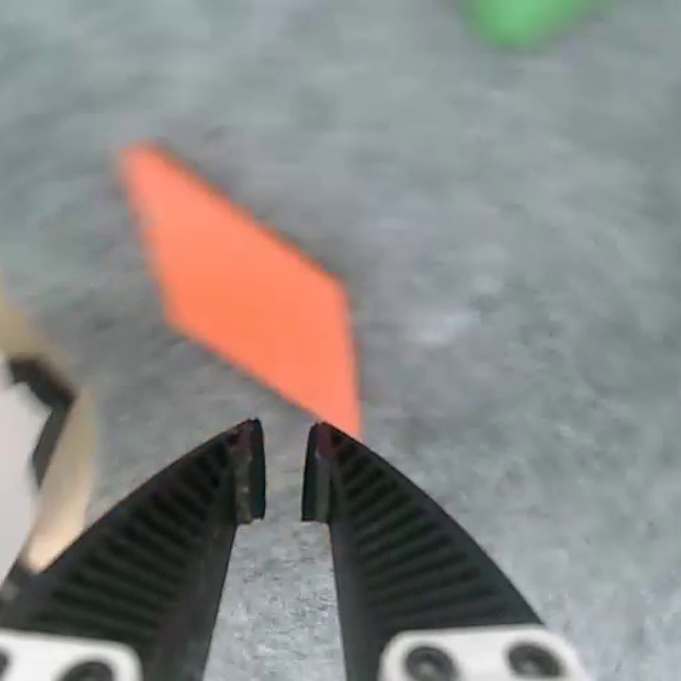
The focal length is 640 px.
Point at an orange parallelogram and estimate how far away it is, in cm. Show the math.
Position in the image: (240, 291)
Endpoints: (204, 343), (280, 240)
Apparent size = √((280 − 204)² + (343 − 240)²) = 128 px
Actual size ≈ 2.8 cm
Depth = focal length × actual size ÷ apparent size = 640 × 2.8 ÷ 128 = 14.0 cm
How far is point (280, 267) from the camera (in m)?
0.128
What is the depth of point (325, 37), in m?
0.111
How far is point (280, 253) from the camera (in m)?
0.127
